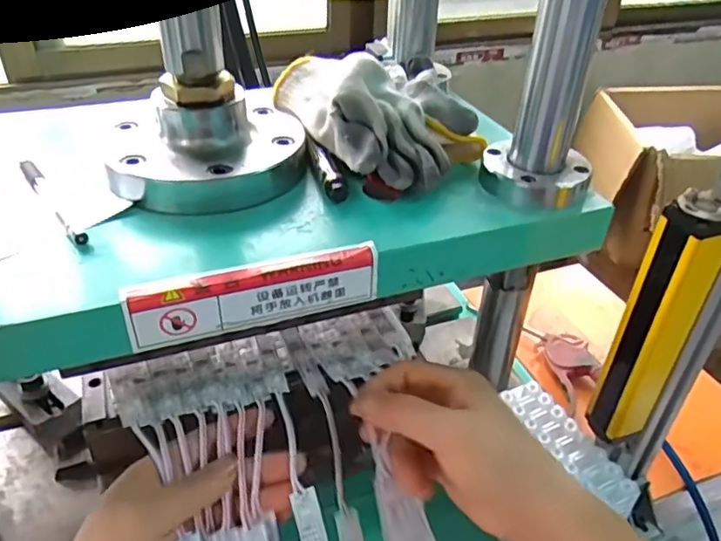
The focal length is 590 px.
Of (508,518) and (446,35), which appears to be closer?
(508,518)

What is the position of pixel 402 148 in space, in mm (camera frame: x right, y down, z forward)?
(29, -85, 413)

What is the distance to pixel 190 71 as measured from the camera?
38.7 cm

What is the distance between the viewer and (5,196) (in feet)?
1.276

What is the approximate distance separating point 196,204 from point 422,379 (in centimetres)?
19.6

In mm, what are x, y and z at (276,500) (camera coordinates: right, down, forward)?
(-49, 135, 347)

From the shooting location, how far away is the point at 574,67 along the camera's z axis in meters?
0.373

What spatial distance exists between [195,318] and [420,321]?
300mm

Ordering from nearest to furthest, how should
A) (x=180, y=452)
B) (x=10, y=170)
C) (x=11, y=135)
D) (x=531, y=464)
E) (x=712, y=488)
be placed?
(x=531, y=464) → (x=180, y=452) → (x=10, y=170) → (x=11, y=135) → (x=712, y=488)

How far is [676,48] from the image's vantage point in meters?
1.468

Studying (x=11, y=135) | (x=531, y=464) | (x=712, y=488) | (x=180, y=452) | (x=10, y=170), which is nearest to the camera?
(x=531, y=464)

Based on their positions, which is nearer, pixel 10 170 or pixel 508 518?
pixel 508 518

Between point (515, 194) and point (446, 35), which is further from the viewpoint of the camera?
point (446, 35)

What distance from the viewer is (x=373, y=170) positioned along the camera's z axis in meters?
0.397

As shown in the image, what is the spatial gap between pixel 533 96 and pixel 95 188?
297 mm

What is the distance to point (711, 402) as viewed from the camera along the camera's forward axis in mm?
583

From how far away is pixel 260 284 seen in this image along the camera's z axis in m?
0.336

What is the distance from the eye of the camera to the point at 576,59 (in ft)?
1.215

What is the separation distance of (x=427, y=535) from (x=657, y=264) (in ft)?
0.751

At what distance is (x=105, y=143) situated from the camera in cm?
42.4

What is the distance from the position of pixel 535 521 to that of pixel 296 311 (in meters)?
0.177

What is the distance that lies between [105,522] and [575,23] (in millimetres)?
387

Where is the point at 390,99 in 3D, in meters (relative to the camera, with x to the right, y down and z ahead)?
(0.022, -0.124, 0.430)
